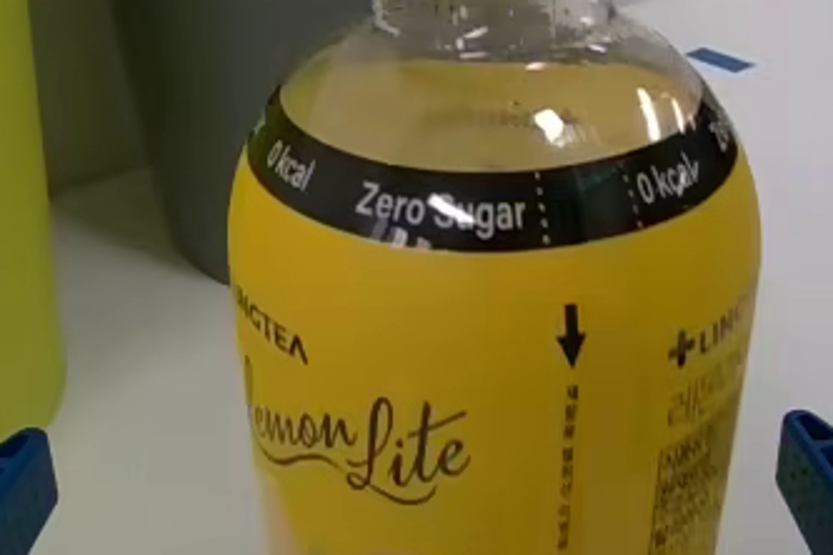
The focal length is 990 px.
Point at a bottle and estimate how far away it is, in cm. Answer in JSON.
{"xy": [496, 296], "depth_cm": 8.9}
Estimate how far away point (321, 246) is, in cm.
9.3
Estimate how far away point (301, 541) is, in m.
0.113
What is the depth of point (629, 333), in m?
0.092
